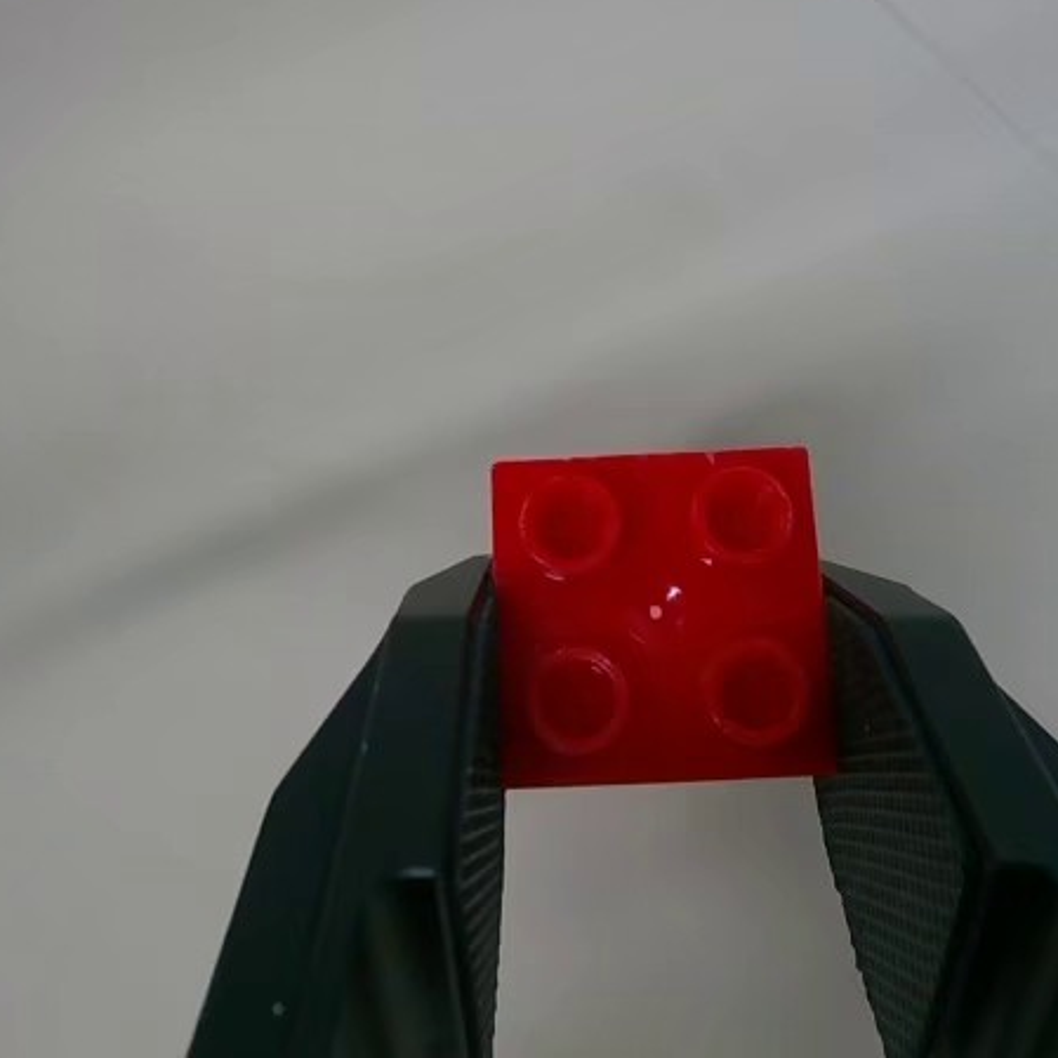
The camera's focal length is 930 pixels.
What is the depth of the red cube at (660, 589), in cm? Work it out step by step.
Real size ≈ 2.9 cm
Endpoints: (654, 456), (669, 780)
Size in the image = √((669 - 654)² + (780 - 456)²) = 324 px
Depth = focal length × real size / size in the image = 930 × 2.9 / 324 = 8.3 cm
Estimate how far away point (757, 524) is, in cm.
8.5
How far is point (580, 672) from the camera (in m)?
0.081
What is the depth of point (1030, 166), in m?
0.183
